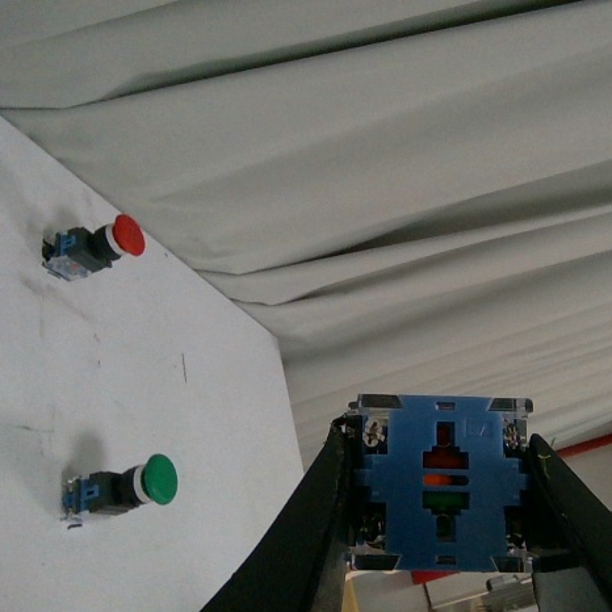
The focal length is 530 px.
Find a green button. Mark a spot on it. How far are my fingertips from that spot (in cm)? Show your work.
Where the fingertips would meet: at (428, 433), depth ≈ 10.2 cm
Green button: at (159, 473), depth ≈ 38.9 cm
Ahead = object depth - fingertip depth = 38.9 - 10.2 = 28.7 cm
Right of the fingertips ≈ -17.6 cm
Down from the fingertips ≈ 9.1 cm
Total distance = √(ahead² + right² + down²) = √(28.7² + (-17.6)² + 9.1²) = 34.9 cm
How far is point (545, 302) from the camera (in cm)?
100.3
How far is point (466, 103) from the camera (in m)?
0.519
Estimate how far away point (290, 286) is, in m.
0.802
